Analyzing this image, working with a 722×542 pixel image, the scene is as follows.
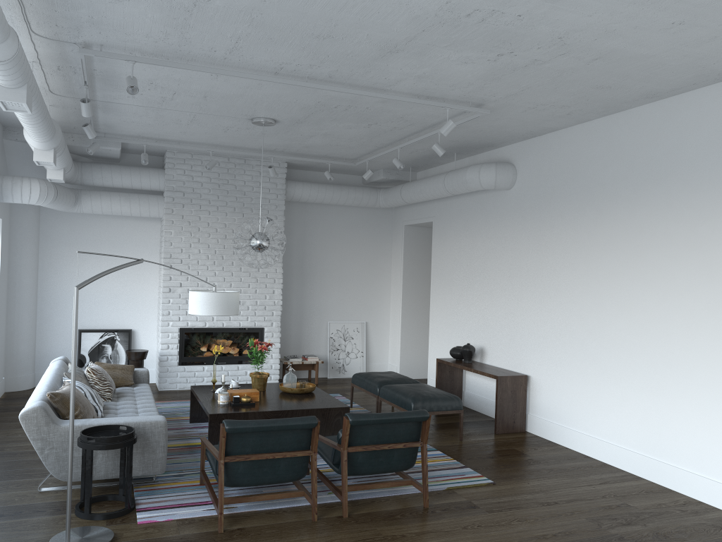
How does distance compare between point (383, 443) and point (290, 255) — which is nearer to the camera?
point (383, 443)

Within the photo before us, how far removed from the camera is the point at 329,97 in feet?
18.3

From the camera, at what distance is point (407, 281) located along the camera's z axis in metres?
9.94

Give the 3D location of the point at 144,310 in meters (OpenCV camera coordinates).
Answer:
(-3.06, 0.55, 8.85)

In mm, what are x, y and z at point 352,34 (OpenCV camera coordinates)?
(-53, -1542, 4077)

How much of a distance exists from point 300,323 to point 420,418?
542cm

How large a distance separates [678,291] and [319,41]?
3.45 meters

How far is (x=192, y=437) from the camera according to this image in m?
6.08

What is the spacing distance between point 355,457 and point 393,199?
5.47m

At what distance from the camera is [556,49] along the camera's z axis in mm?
4232

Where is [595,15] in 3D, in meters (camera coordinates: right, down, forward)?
(1.38, -1.50, 3.67)

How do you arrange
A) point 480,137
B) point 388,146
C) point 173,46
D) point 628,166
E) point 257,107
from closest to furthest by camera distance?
point 173,46 → point 628,166 → point 257,107 → point 480,137 → point 388,146

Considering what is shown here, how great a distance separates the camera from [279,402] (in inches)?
235

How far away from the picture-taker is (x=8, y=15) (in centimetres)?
396

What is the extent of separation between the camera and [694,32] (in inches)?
152

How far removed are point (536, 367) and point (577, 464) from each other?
127 centimetres

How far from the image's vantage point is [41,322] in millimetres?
8359

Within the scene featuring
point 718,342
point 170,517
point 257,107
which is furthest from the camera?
point 257,107

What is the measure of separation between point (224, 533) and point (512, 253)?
4568mm

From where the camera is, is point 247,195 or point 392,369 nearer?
point 247,195

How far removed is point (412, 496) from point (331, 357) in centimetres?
518

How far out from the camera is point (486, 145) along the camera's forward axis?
741 cm

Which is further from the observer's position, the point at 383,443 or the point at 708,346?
the point at 708,346
